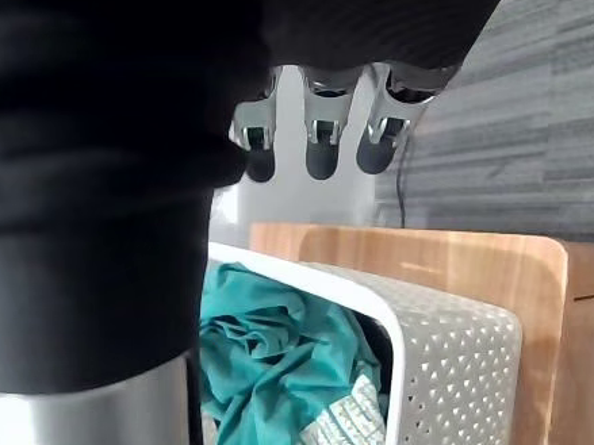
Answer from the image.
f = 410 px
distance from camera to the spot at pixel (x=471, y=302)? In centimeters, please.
30.1 centimeters or so.
